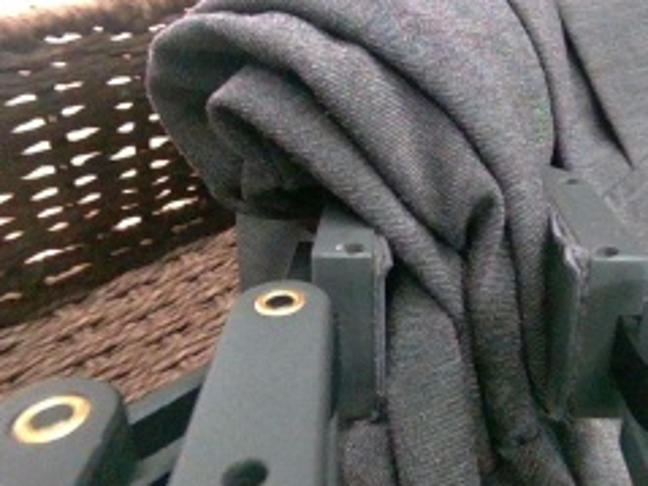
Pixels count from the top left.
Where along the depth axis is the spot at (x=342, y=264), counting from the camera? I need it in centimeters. 8.4
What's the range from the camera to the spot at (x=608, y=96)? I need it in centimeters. 15.0
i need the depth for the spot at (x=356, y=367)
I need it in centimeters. 8.8
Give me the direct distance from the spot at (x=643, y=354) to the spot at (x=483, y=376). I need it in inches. 1.1
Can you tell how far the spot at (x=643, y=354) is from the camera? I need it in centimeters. 7.2
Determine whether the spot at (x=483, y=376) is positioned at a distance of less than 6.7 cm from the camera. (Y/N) N
